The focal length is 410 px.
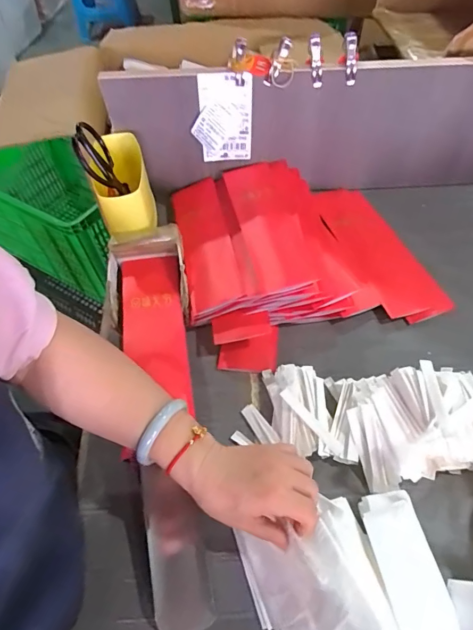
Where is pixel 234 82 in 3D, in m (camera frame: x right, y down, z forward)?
(-0.002, -0.324, 0.579)

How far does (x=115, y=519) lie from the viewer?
16.84 inches

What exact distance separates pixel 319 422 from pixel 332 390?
6.1 centimetres

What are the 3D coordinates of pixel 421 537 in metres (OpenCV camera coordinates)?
(0.178, 0.215, 0.380)

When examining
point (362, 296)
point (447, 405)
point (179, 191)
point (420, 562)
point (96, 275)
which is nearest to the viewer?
point (420, 562)

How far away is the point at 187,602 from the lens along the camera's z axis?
1.259 ft

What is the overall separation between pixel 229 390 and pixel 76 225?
73.9cm

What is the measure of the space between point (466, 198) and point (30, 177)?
1.53 m

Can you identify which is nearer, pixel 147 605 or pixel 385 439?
pixel 147 605

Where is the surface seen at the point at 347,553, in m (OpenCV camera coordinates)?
(0.103, 0.221, 0.367)

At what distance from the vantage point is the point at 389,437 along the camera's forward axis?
433 mm

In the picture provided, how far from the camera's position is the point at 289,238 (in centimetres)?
56.5

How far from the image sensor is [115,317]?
1.778ft

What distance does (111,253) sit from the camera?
1.890 ft

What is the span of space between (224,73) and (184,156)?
0.458 feet

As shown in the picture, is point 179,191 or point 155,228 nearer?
point 155,228

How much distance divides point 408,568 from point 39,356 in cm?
38.6

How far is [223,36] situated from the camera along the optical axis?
106.0 centimetres

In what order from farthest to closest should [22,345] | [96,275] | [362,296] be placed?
[96,275]
[362,296]
[22,345]

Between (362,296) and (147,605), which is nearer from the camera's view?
(147,605)

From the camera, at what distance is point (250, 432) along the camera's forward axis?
476 mm

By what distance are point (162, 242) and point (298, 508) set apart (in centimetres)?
39.1

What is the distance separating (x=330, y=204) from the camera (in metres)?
0.67
